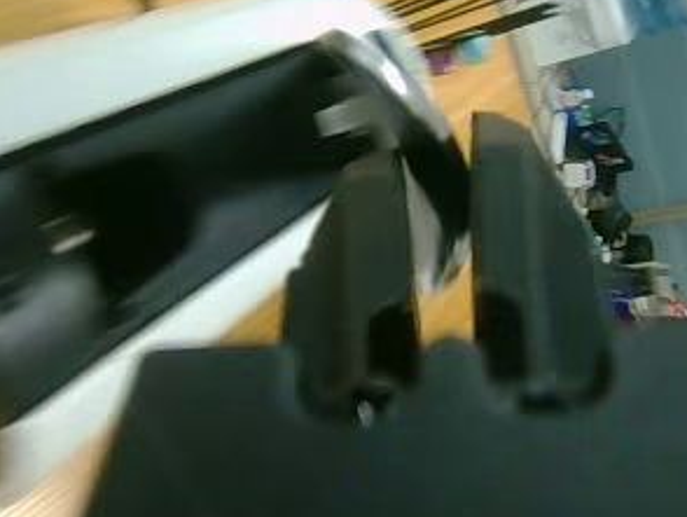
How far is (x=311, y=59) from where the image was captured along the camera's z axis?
0.236m

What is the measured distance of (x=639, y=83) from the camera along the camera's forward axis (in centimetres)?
254.3

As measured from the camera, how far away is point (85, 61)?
0.601ft

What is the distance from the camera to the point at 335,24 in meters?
0.249

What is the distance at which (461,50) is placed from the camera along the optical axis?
55.1 centimetres

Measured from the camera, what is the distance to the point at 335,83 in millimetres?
243
